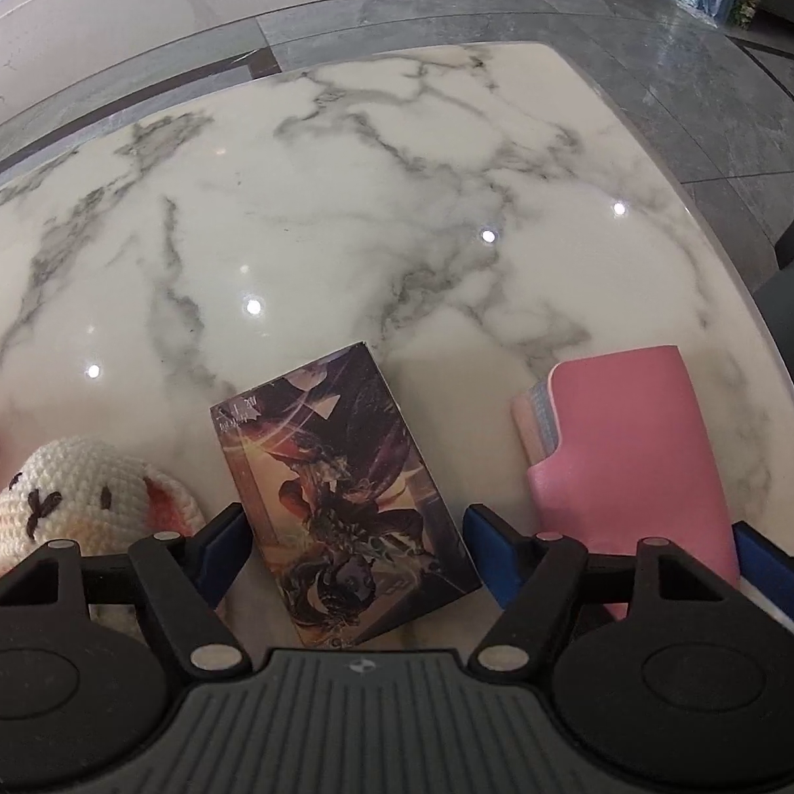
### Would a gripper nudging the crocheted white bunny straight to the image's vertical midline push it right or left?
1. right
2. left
1

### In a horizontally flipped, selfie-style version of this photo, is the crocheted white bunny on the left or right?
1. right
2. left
1

